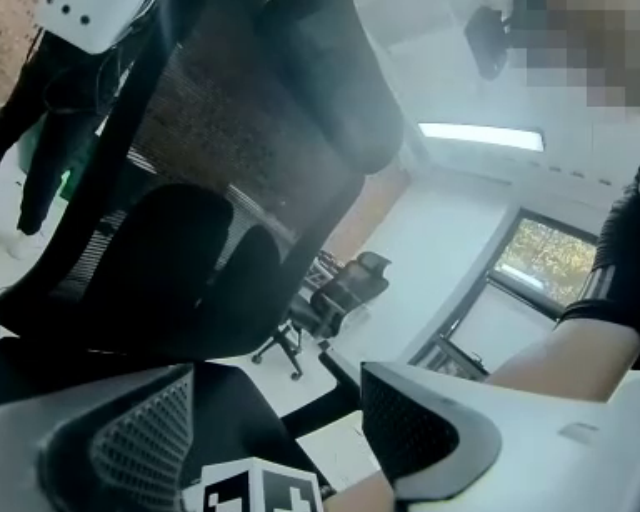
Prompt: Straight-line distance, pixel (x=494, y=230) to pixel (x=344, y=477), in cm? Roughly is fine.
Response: Best guess: 251 cm.

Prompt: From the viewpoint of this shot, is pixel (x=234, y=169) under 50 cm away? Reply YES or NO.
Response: YES.

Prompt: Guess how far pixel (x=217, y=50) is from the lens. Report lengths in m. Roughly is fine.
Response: Maybe 0.24 m.

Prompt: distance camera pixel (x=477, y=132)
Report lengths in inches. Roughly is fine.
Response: The depth is 73 in.

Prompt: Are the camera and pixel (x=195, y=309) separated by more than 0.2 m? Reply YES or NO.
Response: YES.

